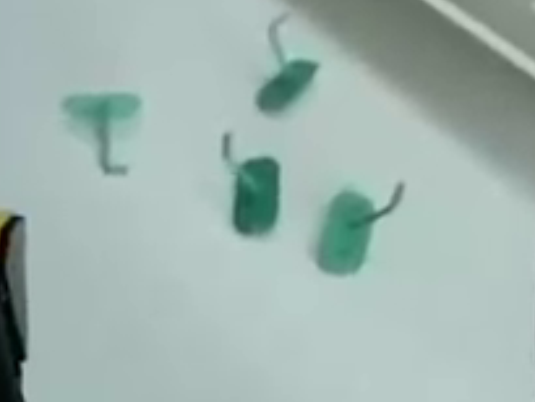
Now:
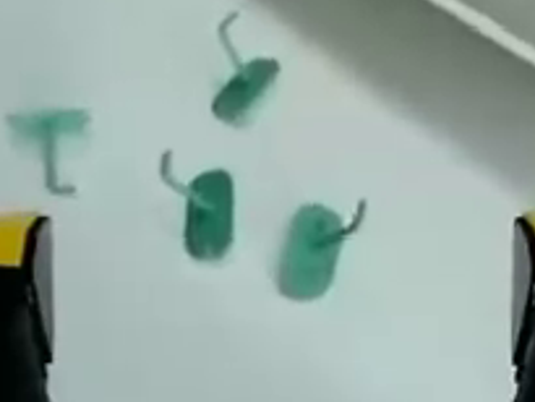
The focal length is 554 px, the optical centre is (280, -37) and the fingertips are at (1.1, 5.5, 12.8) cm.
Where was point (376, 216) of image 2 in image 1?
[409, 200]
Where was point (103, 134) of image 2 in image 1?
[151, 119]
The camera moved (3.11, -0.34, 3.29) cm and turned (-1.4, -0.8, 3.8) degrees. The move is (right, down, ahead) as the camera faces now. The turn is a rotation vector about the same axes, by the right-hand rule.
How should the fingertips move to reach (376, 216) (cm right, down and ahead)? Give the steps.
In image 1: (409, 200)
Lens distortion: too large to triangulate
Depth by eye ~ 23.8 cm
Right of the camera ~ 4.5 cm
Down from the camera ~ 11.9 cm
From the fingertips = (right, down, depth) - fingertips = (4.5, 11.9, 23.8) - (1.1, 5.5, 12.8) = (3.4, 6.4, 11.0) cm
Between the fingers? no
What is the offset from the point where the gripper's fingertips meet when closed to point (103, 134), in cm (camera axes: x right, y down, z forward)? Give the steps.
In image 1: (151, 119)
Lens distortion: too large to triangulate
Depth by eye ~ 27.2 cm
Right of the camera ~ -9.3 cm
Down from the camera ~ 9.0 cm
From the fingertips = (right, down, depth) - fingertips = (-9.3, 9.0, 27.2) - (1.1, 5.5, 12.8) = (-10.4, 3.5, 14.4) cm
Between the fingers? no
